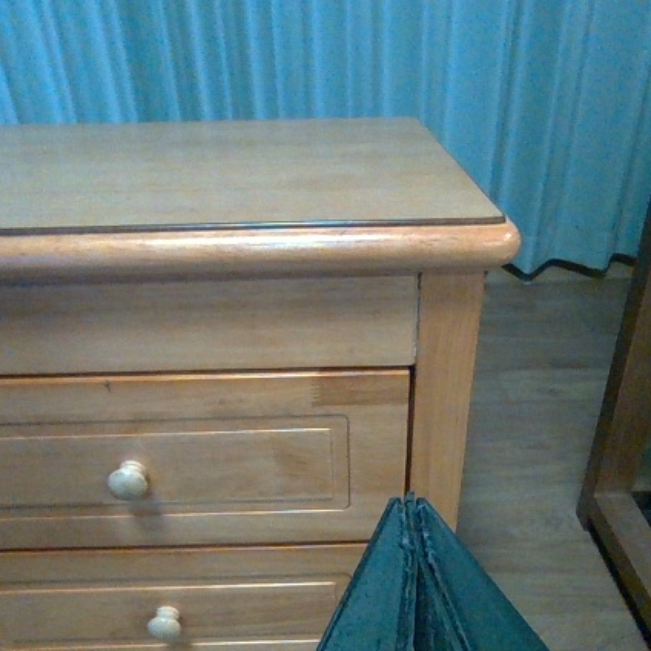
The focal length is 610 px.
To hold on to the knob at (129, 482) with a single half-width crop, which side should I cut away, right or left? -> right
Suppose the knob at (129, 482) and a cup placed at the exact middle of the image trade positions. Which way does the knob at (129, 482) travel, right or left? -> right
